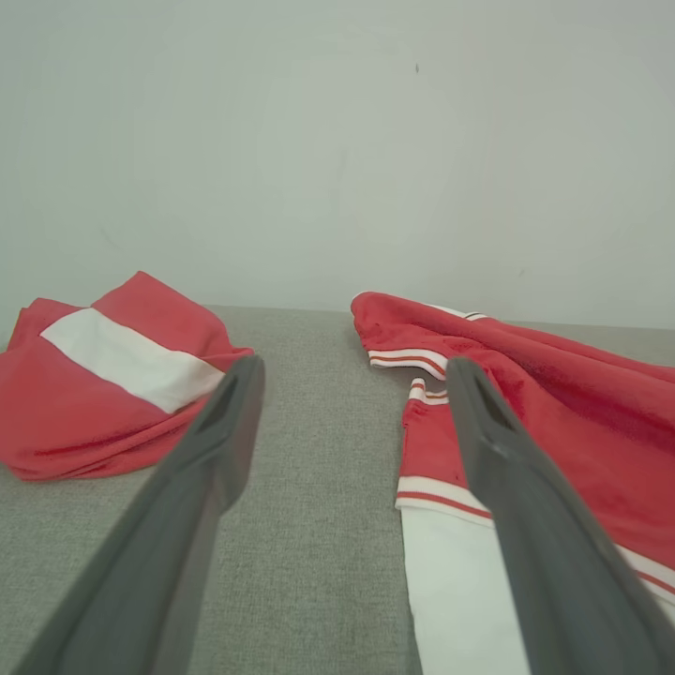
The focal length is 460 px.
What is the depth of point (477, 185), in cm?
60.1
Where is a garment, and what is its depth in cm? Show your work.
Position in the image: (85, 401)
Opposite edges: (11, 469), (178, 293)
Size in pixels = sqrt((178 - 11)^2 + (469 - 293)^2) = 243 px
Actual size: about 14.9 cm
Depth = focal length * actual size / size in pixels = 460 * 14.9 / 243 = 28.2 cm
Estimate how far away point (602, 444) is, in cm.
28.8
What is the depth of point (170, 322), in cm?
30.4
